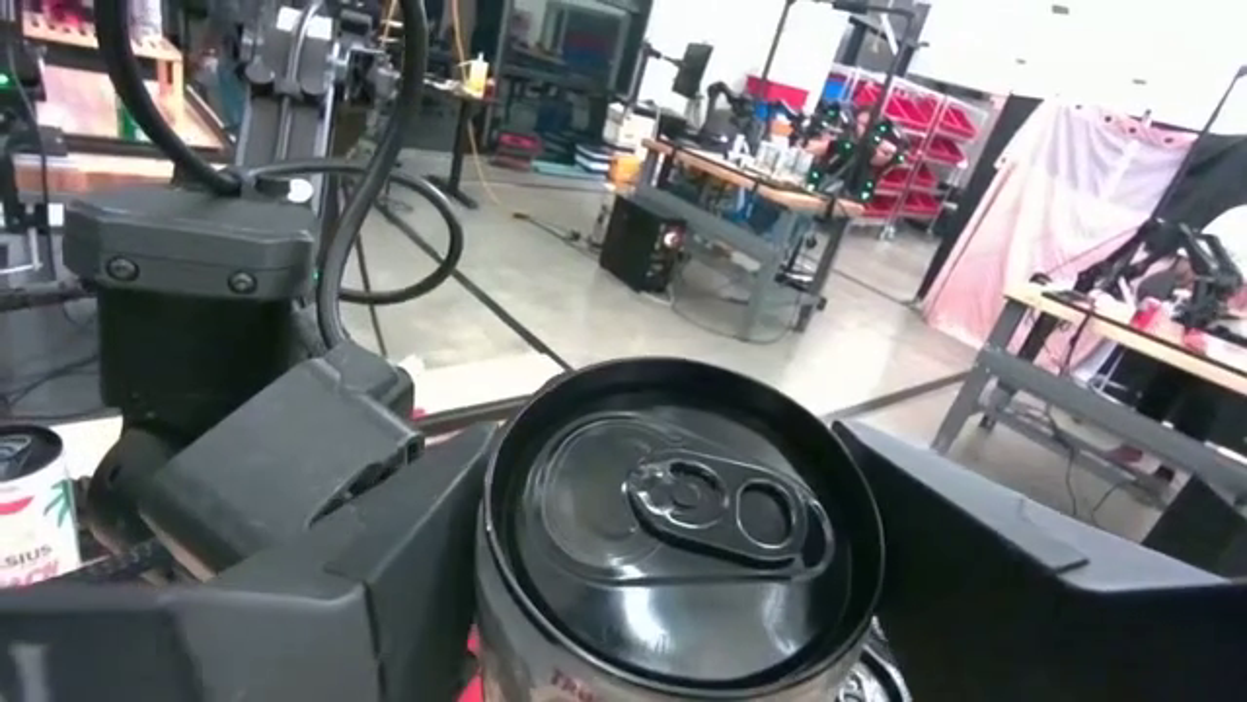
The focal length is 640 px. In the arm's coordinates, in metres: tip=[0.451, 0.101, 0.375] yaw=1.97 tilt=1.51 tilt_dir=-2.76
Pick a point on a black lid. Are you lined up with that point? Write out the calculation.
Black lid: pixel (682, 509)
Going straight down, the gripper lands at: (681, 453)
Gap right in the image ≈ -0.003 m
Gap up in the image ≈ -0.023 m
Image right, in the arm's axes = (cos(yaw), sin(yaw)) = (cos(1.97), sin(1.97)) = (-0.389, 0.921)
Image up, in the arm's axes = (-sin(yaw), cos(yaw)) = (-0.921, -0.389)
Move = gap right × image right + gap up × image up = -0.003 × (-0.389, 0.921) + (-0.023) × (-0.921, -0.389) = (0.022, 0.006) m
Goal = tip + move = (0.451, 0.101) + (0.022, 0.006) = (0.473, 0.107) m
Length of the move = √(0.022² + 0.006²) = 0.023 m
Lined up (within 0.02 m)? 0.023 ≥ 0.02, so no
